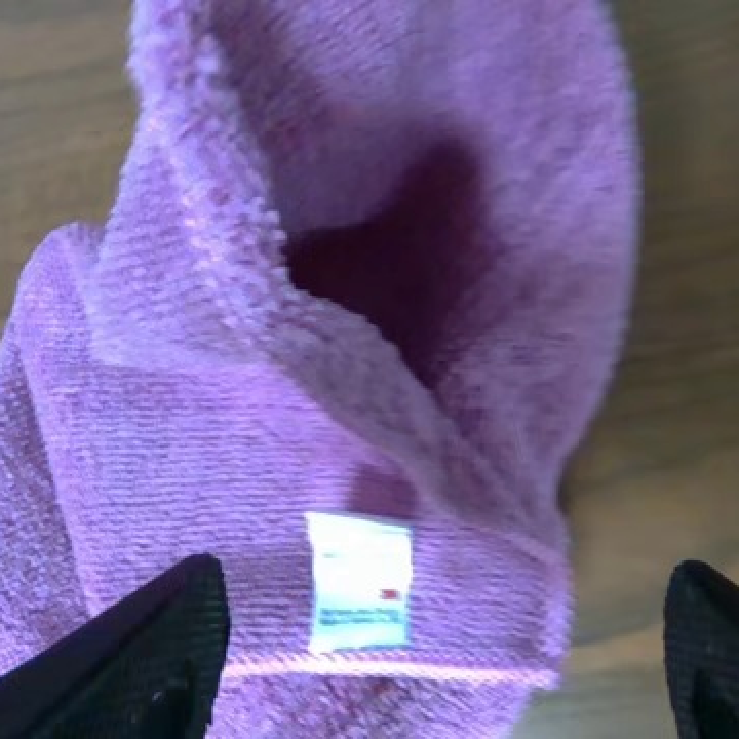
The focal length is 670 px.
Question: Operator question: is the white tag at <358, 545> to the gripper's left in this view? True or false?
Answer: true

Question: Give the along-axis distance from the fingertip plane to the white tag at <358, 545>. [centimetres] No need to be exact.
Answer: 4 cm

